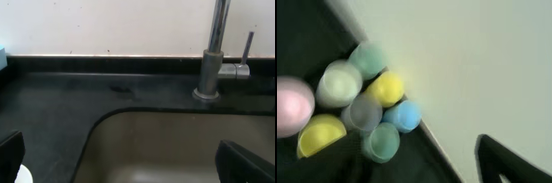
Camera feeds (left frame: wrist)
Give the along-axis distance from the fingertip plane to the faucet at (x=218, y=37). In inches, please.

That'd be 12.3 in.

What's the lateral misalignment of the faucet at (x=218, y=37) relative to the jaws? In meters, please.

Roughly 0.172 m to the right for the faucet at (x=218, y=37).

